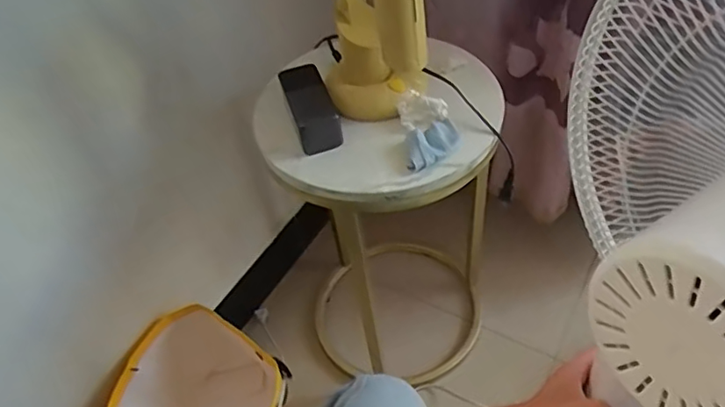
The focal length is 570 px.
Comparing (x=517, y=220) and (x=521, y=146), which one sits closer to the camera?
(x=521, y=146)

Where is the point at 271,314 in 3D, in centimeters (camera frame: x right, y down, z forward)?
(-18.4, 22.6, 116.1)

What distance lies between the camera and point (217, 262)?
94.5 centimetres

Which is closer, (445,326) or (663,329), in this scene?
(663,329)

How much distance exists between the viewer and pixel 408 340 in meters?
1.134

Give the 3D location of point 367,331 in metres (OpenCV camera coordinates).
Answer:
(0.010, 0.246, 1.090)

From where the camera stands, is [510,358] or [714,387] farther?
[510,358]

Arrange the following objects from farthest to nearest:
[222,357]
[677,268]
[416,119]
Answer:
[222,357] > [416,119] > [677,268]

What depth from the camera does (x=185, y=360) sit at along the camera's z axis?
1089 millimetres

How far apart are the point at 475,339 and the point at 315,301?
1.082 ft

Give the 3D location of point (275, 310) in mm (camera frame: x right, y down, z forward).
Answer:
(-177, 219, 1158)

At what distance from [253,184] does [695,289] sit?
0.709m

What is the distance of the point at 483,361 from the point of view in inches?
42.09

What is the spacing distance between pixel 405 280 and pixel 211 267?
42.8cm

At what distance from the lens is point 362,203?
0.671m

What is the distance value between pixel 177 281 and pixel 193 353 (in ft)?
0.733

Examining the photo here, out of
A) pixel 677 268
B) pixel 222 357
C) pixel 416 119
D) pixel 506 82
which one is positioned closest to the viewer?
pixel 677 268

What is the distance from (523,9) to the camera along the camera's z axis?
0.963 metres

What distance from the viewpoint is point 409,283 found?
1200 millimetres

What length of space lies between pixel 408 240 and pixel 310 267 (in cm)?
21.5

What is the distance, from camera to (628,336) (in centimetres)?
27.2

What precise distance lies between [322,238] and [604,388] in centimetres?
81.1

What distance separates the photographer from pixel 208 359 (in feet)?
3.606
